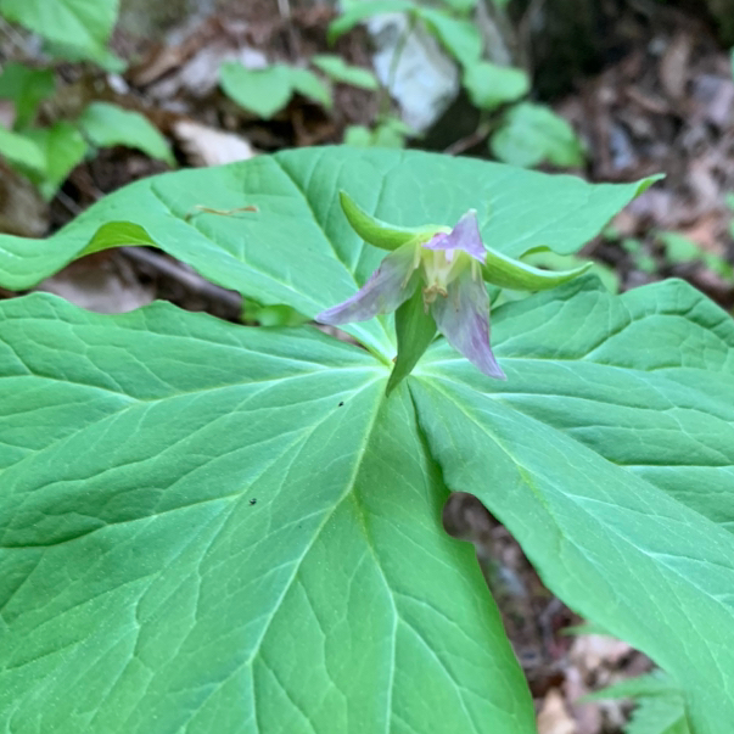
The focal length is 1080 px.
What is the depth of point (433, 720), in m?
0.206
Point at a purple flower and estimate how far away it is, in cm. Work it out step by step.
Position in the image: (438, 286)
Edge pixels: (324, 309), (487, 300)
Size in pixels = sqrt((487 - 324)^2 + (309 - 300)^2) = 163 px
Physical size ≈ 3.2 cm
Depth = focal length * physical size / size in pixels = 1080 * 3.2 / 163 = 21.2 cm
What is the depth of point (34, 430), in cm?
24.1
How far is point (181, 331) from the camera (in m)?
0.262
